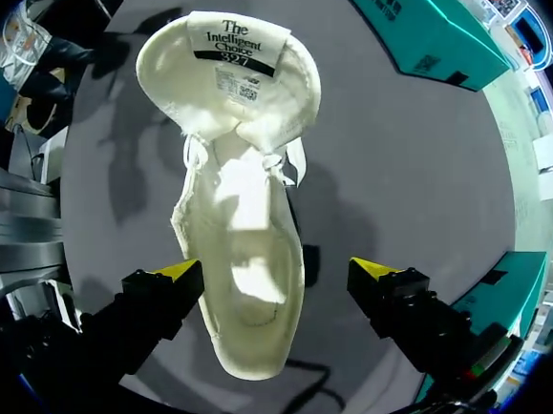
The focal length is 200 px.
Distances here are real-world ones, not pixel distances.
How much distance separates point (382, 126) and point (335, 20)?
0.750 ft

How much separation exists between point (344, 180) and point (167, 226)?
209 mm

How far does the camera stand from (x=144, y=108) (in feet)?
0.706

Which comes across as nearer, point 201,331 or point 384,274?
point 384,274

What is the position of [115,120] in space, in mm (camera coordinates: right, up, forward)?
(-245, 124, 213)

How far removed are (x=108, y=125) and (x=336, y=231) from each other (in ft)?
1.171

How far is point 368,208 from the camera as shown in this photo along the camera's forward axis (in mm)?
218

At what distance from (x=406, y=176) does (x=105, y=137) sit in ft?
1.416

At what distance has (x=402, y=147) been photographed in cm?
22.3

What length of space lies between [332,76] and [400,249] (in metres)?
0.244

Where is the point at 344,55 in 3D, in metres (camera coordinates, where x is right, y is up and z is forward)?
(0.103, 0.224, 0.228)

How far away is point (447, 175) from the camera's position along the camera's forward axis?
0.733 ft

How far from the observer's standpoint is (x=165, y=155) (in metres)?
0.213

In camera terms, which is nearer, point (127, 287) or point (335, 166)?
point (127, 287)

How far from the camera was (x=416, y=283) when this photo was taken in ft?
0.210

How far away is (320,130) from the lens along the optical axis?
8.68 inches

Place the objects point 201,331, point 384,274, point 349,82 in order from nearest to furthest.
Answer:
point 384,274, point 201,331, point 349,82

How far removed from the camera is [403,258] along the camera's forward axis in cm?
21.6

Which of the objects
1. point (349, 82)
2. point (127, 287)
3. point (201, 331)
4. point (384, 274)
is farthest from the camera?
point (349, 82)

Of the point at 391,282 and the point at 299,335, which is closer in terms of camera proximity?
the point at 391,282

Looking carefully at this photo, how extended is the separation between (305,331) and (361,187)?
183 millimetres

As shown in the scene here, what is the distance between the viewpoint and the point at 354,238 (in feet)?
0.707

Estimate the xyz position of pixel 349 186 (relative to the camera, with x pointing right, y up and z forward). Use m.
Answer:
(0.082, 0.022, 0.218)
